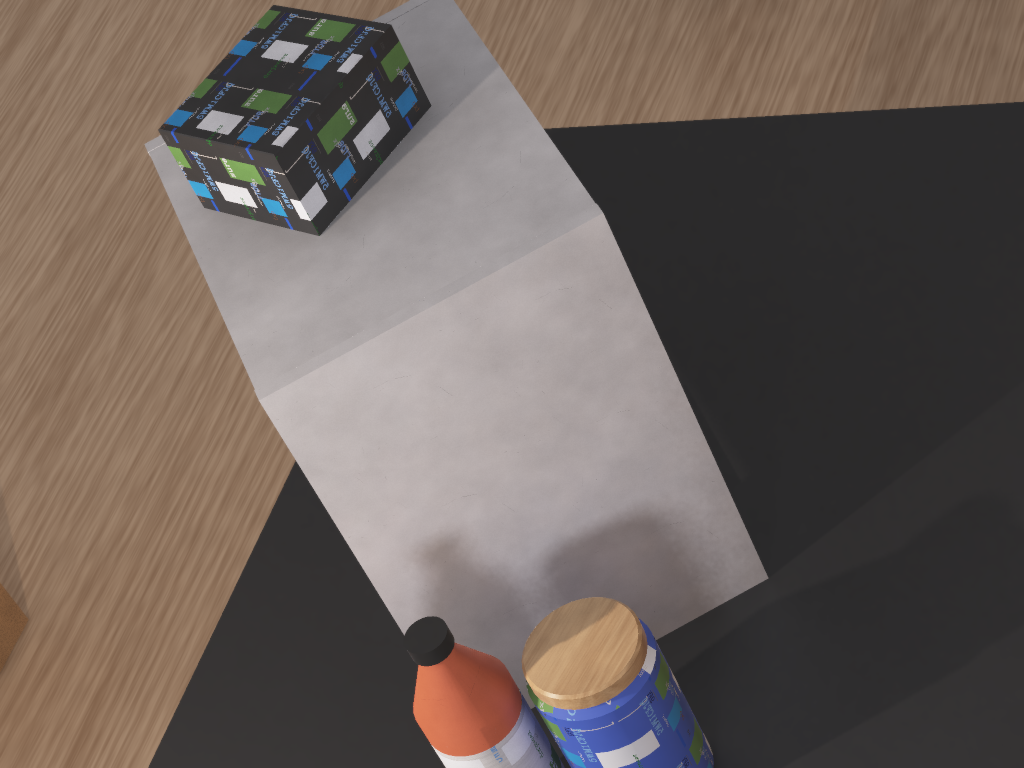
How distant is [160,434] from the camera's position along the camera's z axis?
124.85 inches

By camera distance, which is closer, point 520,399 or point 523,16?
point 520,399

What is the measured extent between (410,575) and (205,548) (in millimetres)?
1338

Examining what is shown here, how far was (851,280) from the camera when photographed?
78.45 inches

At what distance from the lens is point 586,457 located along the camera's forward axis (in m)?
1.683

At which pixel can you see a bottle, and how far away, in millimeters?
(472,705), 1607 millimeters

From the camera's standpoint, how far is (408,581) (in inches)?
66.65

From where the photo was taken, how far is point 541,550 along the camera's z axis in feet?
5.636

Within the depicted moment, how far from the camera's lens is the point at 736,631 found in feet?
5.858

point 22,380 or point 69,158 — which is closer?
point 22,380

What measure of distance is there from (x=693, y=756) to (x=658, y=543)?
0.524ft

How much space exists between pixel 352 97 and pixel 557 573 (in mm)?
357

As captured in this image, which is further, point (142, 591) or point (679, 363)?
point (142, 591)

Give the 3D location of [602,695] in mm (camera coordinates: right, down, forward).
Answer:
(57, 198, 1594)

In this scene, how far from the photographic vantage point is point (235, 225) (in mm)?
1701

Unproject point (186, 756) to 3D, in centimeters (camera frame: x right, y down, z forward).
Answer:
(-24.5, 28.1, 189.3)

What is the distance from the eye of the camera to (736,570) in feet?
5.884

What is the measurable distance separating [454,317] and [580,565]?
0.810ft
